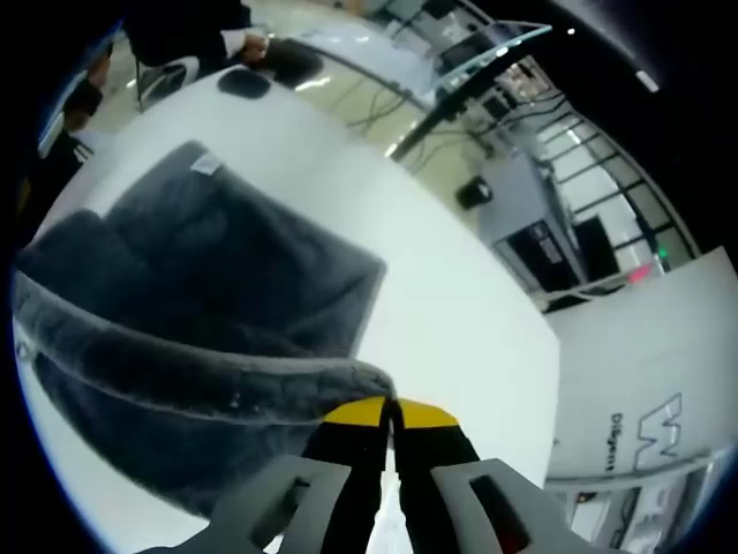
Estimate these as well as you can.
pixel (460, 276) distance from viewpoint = 0.412 m
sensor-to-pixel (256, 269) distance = 0.213 m
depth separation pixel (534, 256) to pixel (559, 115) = 1.869 m
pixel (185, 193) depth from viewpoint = 0.179 m
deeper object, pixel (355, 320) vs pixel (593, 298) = Pixel (593, 298)
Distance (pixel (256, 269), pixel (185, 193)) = 0.124 m
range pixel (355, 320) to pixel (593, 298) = 2.461 m
